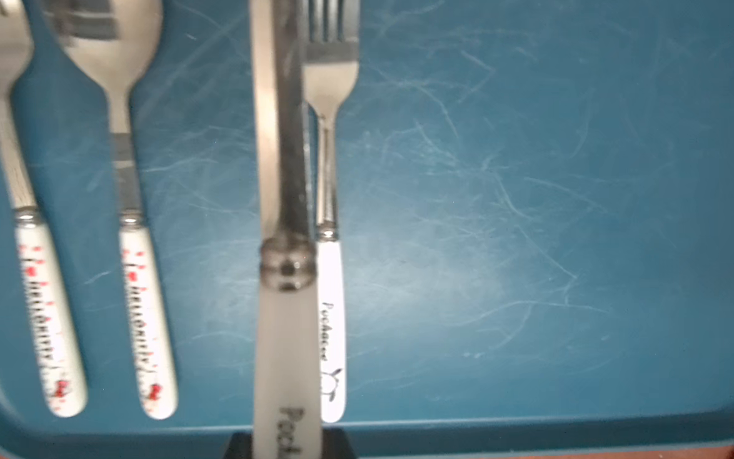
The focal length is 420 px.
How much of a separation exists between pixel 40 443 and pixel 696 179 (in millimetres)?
298

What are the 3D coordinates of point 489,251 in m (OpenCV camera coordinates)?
(0.048, 0.008, 0.185)

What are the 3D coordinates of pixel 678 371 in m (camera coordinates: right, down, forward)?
(0.142, 0.061, 0.231)

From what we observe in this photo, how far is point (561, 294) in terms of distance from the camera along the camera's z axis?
0.660ft

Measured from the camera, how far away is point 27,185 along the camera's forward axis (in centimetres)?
13.1

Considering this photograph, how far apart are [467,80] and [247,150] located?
8.3 centimetres

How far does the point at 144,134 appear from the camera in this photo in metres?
0.137

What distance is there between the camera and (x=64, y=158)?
0.134 metres

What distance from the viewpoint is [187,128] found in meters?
0.140

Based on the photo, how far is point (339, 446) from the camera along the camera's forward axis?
87mm

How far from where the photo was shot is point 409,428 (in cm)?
21.6

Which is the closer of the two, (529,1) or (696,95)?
(529,1)

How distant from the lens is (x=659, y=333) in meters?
0.220

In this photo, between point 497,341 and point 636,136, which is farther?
point 497,341

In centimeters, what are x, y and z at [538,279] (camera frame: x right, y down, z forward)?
(7.0, 1.9, 19.6)

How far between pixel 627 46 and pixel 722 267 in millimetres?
106

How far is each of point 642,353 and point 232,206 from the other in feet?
0.648

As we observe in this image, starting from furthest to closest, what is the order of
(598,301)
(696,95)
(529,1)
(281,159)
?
1. (598,301)
2. (696,95)
3. (529,1)
4. (281,159)

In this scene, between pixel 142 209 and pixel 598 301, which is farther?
pixel 598 301

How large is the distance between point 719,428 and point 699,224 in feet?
0.365

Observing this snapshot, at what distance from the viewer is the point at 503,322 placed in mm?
201

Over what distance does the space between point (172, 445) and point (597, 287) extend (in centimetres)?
20.0

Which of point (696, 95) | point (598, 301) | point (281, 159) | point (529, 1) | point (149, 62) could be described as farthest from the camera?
point (598, 301)
